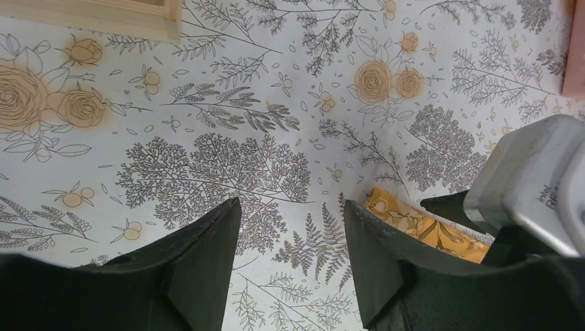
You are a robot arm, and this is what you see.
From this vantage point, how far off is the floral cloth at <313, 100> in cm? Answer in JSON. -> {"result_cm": 26.3}
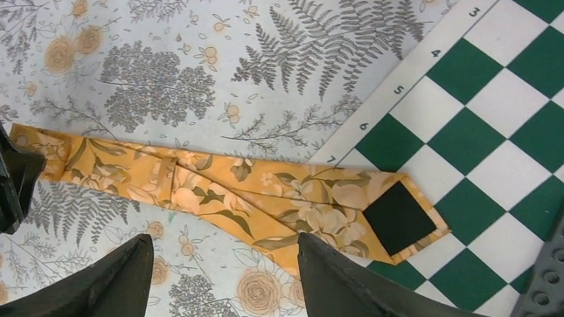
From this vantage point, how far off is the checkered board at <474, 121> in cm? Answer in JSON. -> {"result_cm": 27.6}
